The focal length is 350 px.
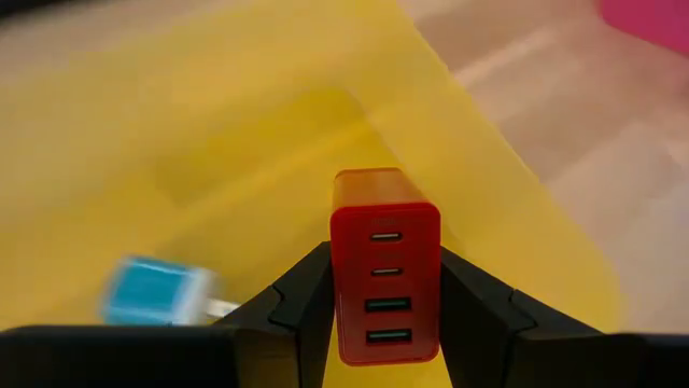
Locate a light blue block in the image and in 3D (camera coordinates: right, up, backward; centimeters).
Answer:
(159, 291), at (-7.3, -3.7, -13.5)

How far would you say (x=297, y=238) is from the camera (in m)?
0.181

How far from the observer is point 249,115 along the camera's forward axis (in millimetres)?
199

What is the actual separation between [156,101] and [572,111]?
10.52 inches

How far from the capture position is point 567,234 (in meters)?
0.207

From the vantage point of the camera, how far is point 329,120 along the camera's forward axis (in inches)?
8.16

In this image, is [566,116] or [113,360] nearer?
[113,360]

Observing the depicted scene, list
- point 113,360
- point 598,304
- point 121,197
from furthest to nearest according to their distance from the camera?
1. point 598,304
2. point 121,197
3. point 113,360

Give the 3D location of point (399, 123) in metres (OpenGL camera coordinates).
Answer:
(0.032, 0.046, -0.214)

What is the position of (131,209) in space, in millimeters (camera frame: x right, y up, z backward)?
(-108, -6, -173)

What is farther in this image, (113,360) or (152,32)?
(152,32)

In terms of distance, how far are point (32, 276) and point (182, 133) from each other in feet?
0.307

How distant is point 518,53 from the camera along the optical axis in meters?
0.251

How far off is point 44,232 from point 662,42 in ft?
1.416

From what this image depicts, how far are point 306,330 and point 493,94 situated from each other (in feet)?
0.726

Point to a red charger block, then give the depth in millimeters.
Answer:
(384,268), 87 millimeters

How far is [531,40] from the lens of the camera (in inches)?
10.15

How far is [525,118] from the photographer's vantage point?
23.2 cm

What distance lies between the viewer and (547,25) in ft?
0.875
